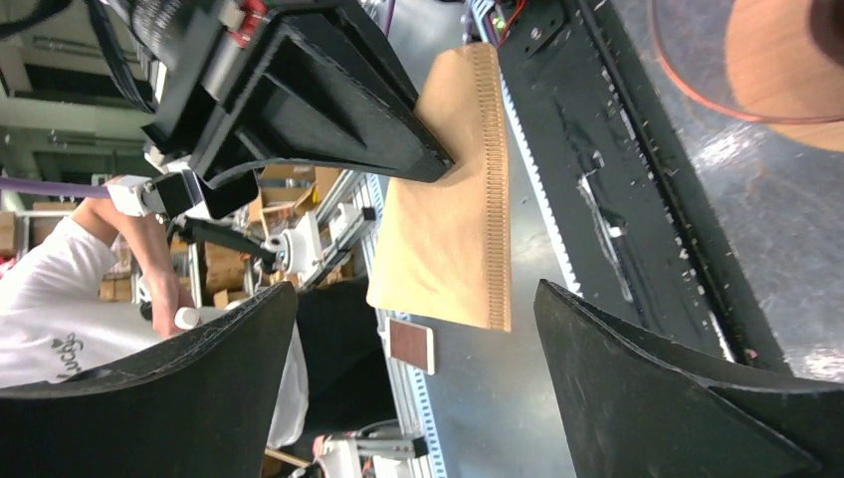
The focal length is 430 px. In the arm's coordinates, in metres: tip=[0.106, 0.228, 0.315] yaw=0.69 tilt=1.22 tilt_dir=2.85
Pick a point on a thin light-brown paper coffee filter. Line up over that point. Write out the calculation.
Thin light-brown paper coffee filter: at (441, 271)
Going straight down, the gripper lands at: (503, 283)
Gap right in the image ≈ -0.025 m
Gap up in the image ≈ 0.004 m
Image right, in the arm's axes = (cos(yaw), sin(yaw)) = (cos(0.69), sin(0.69)) = (0.771, 0.637)
Image up, in the arm's axes = (-sin(yaw), cos(yaw)) = (-0.637, 0.771)
Move = gap right * image right + gap up * image up = -0.025 * (0.771, 0.637) + 0.004 * (-0.637, 0.771) = (-0.022, -0.013) m
Goal = tip + move = (0.106, 0.228) + (-0.022, -0.013) = (0.084, 0.215) m
Length of the move = sqrt((-0.022)^2 + (-0.013)^2) = 0.026 m
Already lined up (within 0.02 m)? 0.026 >= 0.02, so no
